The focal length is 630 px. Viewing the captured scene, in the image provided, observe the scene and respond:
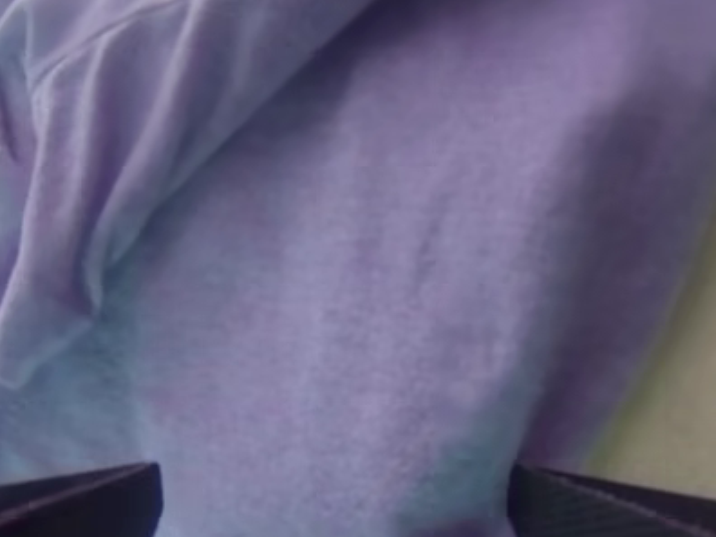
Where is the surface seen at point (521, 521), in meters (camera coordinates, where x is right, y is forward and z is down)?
(0.030, 0.102, 0.044)

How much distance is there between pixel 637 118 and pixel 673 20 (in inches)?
1.09

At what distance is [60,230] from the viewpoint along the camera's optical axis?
0.423ft

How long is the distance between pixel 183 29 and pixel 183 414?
0.083 meters

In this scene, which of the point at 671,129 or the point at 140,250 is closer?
the point at 671,129

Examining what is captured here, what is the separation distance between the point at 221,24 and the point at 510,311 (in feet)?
0.272

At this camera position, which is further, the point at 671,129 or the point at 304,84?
the point at 304,84

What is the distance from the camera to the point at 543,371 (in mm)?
105

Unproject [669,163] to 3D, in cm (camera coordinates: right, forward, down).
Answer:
(6.0, 10.8, -2.1)

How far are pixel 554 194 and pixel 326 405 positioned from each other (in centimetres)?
5.6

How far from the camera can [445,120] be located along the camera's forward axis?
0.118 m

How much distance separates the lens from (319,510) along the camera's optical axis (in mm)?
108

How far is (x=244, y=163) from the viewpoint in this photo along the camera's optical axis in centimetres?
13.1

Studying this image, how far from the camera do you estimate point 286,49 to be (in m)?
0.127

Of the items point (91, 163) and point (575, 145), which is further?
point (91, 163)

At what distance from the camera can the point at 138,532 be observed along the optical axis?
93mm

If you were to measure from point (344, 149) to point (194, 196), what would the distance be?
3.5cm

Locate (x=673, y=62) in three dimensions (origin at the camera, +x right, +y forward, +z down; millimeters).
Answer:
(62, 107, -41)

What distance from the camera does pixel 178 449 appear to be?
0.125m

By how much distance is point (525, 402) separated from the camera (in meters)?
0.105
